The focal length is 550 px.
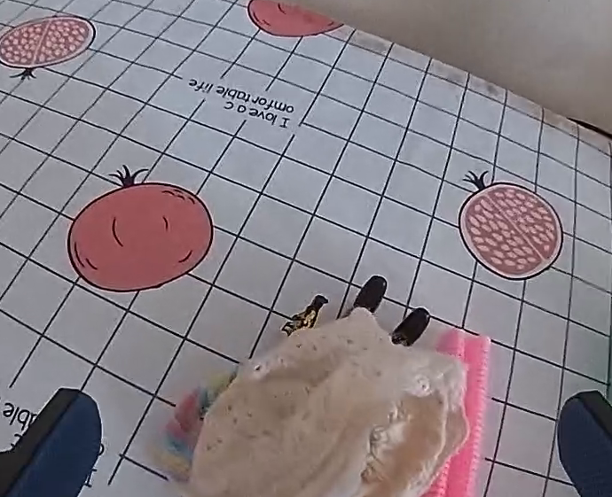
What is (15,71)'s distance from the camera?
305 mm

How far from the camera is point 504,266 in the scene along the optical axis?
0.910ft

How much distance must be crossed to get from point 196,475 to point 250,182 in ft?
0.549

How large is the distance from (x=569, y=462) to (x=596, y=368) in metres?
0.181

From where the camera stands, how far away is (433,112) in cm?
33.6

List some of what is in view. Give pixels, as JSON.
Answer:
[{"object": "pink hair clip", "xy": [459, 465]}]

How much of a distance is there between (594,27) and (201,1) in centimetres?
30.2

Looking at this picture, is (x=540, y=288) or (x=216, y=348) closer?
(x=216, y=348)

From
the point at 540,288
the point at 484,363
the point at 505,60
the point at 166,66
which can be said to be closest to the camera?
the point at 484,363

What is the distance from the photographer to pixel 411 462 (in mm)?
155

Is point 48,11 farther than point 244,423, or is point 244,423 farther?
point 48,11

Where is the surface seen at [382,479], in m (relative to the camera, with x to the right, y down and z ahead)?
(0.022, 0.069, 0.151)

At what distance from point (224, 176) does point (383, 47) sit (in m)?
0.162

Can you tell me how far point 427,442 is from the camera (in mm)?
158

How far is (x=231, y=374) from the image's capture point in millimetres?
204

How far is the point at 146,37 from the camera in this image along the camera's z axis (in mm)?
337

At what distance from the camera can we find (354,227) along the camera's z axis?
0.276m

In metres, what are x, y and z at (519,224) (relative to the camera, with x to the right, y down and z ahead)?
(0.122, -0.013, 0.295)
